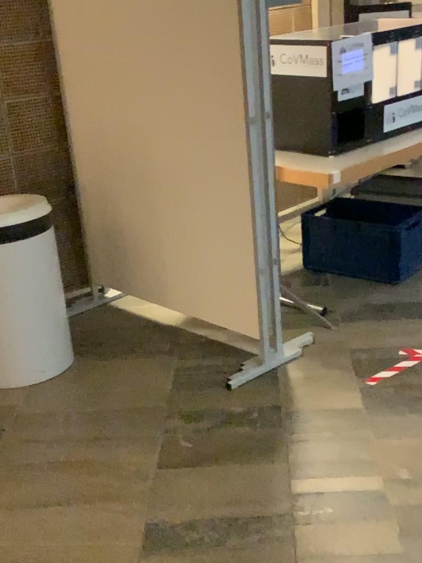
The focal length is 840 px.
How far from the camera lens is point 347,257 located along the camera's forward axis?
4449 millimetres

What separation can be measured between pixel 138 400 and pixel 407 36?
2.31 metres

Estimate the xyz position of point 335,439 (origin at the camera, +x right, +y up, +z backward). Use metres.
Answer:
(0.44, -0.56, -2.94)

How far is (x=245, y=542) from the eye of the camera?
2.45 m

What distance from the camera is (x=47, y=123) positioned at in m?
4.12

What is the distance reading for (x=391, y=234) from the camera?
14.6 ft

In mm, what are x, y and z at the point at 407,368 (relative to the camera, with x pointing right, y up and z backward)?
(800, -355, -3386)

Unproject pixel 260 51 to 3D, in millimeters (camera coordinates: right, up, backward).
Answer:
(190, 871, -3180)

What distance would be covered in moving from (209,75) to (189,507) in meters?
1.61

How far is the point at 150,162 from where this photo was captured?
12.0 ft

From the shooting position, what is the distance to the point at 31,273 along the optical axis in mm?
3451

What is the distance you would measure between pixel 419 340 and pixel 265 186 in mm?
1000

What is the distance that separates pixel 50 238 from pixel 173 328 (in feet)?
2.49

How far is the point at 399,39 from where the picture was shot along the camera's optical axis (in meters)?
4.18

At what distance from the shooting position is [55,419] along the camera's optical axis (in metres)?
3.27

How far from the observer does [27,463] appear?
2.98 metres
